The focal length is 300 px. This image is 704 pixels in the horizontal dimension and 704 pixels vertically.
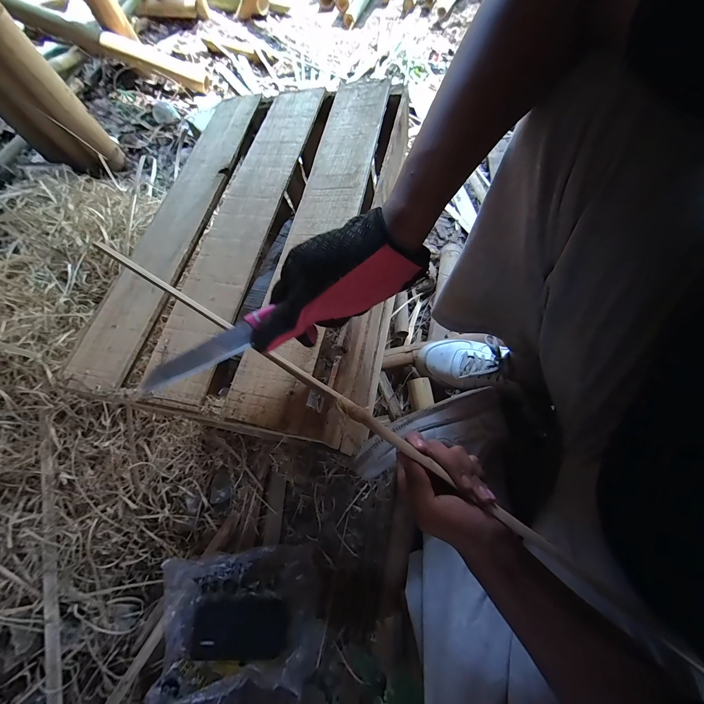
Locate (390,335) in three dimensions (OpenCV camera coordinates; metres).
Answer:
(0.098, -0.041, 0.761)

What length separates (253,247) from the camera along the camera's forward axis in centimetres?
41.6

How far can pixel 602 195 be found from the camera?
0.807 ft

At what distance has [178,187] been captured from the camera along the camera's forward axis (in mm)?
504

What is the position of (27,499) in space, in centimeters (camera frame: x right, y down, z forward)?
(-67.6, 30.8, 63.1)

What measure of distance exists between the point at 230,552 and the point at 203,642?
15.0 centimetres

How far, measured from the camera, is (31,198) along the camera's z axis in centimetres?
82.6

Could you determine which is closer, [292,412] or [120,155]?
[292,412]

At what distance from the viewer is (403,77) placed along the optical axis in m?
1.226

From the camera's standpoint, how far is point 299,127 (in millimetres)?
507

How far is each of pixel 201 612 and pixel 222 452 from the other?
0.940 feet

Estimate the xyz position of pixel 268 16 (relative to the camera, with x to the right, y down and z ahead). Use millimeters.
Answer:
(-395, -1580, 1426)

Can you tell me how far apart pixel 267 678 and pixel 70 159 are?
153.1 cm

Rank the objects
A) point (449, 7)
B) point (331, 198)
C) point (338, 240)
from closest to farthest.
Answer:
point (338, 240) < point (331, 198) < point (449, 7)

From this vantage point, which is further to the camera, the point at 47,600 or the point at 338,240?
the point at 47,600

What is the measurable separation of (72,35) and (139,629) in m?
1.848

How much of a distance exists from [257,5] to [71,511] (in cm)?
208.8

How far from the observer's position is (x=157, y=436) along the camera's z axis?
26.32 inches

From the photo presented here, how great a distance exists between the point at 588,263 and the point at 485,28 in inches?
8.05

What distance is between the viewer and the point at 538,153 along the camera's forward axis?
264 mm

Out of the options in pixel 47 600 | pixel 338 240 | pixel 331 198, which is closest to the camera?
pixel 338 240

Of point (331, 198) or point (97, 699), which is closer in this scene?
point (331, 198)

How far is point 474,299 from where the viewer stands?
0.427m
